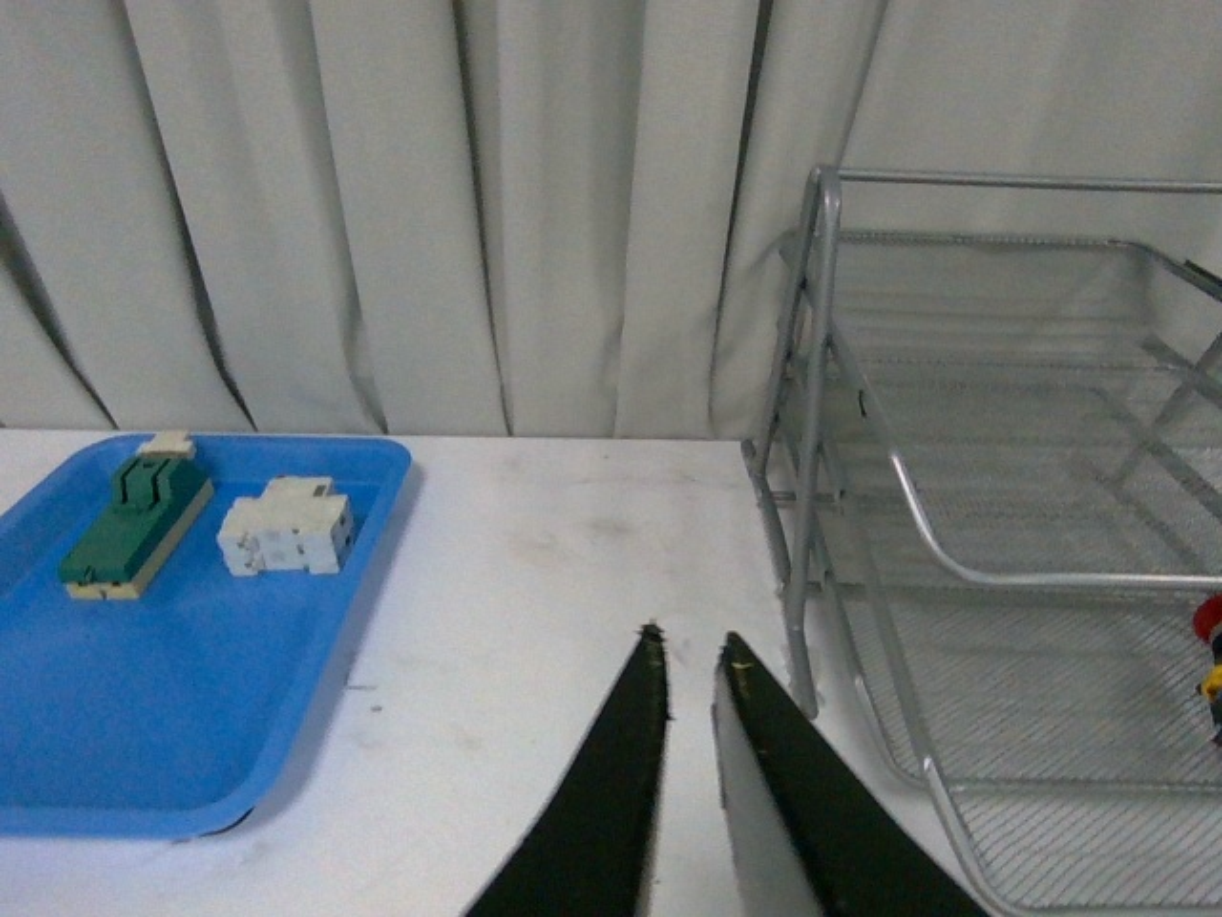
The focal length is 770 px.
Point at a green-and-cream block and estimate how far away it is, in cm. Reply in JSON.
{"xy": [134, 518], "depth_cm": 51.3}
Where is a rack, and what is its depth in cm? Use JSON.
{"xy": [821, 381], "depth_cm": 41.7}
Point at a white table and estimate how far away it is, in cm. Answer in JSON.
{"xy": [556, 574], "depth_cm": 52.4}
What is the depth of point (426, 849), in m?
0.359
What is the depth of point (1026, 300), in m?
0.551
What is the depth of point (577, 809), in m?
0.068
